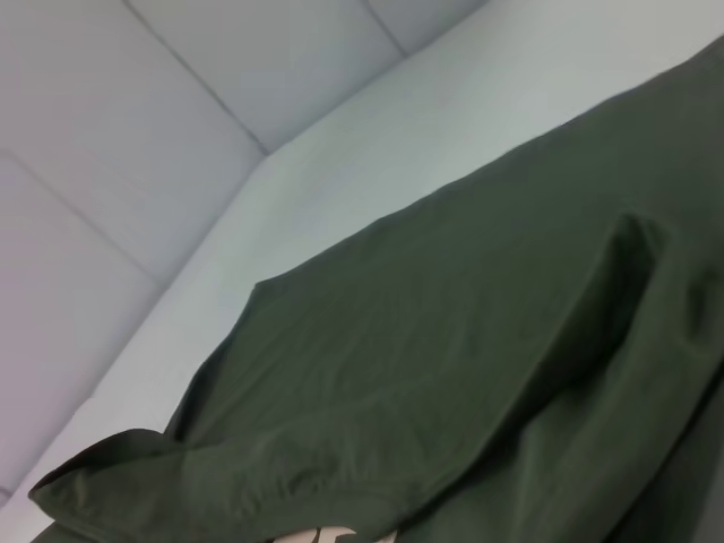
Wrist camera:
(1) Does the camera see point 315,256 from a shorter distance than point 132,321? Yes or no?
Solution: yes
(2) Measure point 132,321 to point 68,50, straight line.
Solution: approximately 45.9 cm
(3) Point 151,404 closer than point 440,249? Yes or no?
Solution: no
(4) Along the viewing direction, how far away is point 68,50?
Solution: approximately 113.3 cm
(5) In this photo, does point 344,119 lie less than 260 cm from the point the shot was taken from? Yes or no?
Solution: yes
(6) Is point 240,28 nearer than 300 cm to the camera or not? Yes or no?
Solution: yes
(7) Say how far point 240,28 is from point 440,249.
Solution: approximately 83.6 cm
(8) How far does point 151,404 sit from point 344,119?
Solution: approximately 58.7 cm
